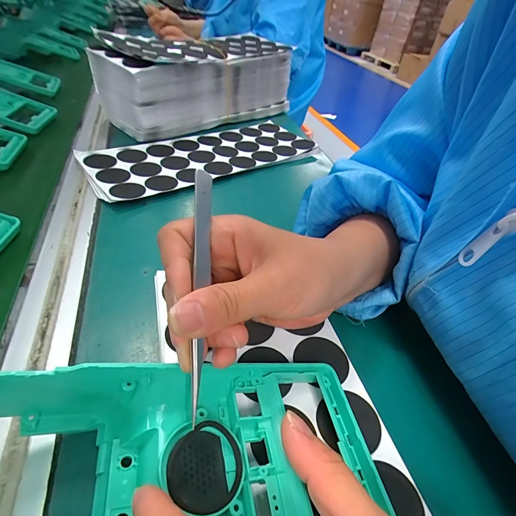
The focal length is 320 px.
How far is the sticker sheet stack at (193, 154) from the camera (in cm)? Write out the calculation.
Opposite edges: (87, 178), (315, 143)
Actual size: about 30.4 cm
Size in pixels = sqrt((315 - 87)^2 + (178 - 143)^2) = 231 px
Distance = focal length * actual size / size in pixels = 320 * 30.4 / 231 = 42.1 cm
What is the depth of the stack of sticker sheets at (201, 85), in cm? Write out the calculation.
Opposite edges: (91, 77), (289, 85)
Actual size: about 31.3 cm
Size in pixels = sqrt((289 - 91)^2 + (85 - 77)^2) = 198 px
Distance = focal length * actual size / size in pixels = 320 * 31.3 / 198 = 50.6 cm
